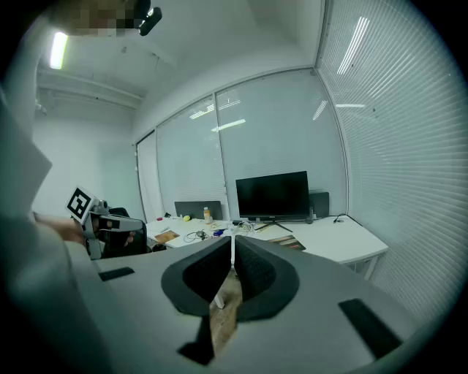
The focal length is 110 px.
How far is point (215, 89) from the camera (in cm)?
114.7
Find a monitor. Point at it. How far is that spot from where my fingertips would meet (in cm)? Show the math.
Where the fingertips would meet: at (227, 237), depth: about 10.7 cm
Monitor: at (281, 195), depth: about 85.7 cm
Ahead = object depth - fingertip depth = 85.7 - 10.7 = 75.0 cm
Right of the fingertips: about 39.2 cm
Down from the fingertips: about 2.8 cm
Total distance = sqrt(ahead^2 + right^2 + down^2) = sqrt(75.0^2 + 39.2^2 + 2.8^2) = 84.7 cm
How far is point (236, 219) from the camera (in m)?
1.214
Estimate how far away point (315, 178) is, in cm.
89.2
